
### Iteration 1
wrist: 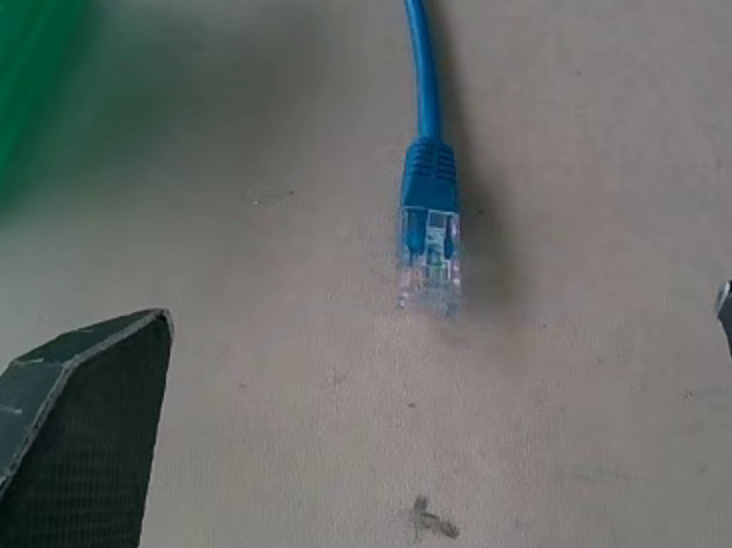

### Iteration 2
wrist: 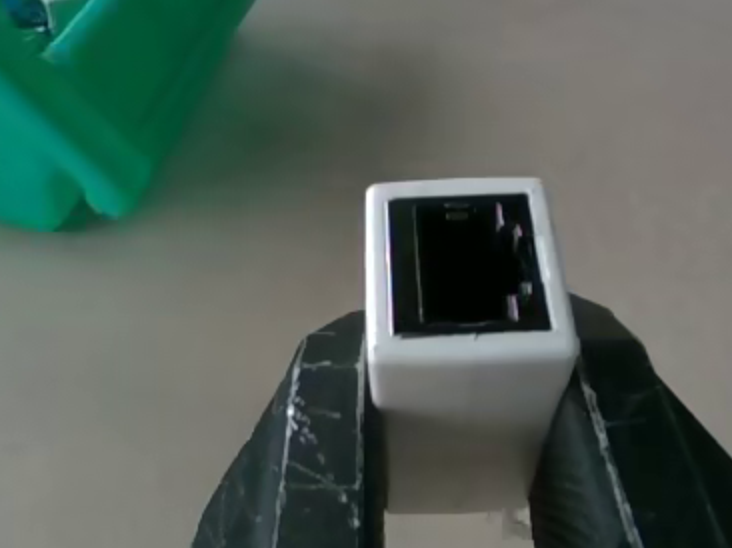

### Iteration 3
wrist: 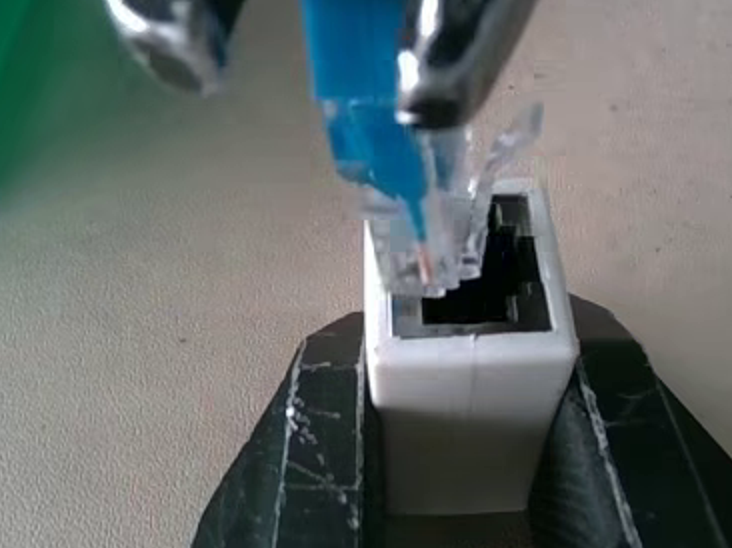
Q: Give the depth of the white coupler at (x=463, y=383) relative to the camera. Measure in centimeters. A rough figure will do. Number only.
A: 7
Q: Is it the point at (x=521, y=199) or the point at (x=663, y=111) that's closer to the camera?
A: point at (x=521, y=199)
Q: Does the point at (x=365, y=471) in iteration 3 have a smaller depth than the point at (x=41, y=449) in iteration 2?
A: yes
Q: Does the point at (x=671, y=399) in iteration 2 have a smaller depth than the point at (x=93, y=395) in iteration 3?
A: yes
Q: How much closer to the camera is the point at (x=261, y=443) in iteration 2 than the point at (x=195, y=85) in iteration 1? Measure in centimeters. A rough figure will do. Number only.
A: 12
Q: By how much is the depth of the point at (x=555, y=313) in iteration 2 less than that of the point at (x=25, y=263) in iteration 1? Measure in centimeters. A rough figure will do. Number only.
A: 9
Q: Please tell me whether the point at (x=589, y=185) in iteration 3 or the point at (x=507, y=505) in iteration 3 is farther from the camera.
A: point at (x=589, y=185) in iteration 3
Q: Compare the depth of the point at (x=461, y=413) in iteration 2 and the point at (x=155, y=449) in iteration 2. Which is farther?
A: point at (x=155, y=449) in iteration 2
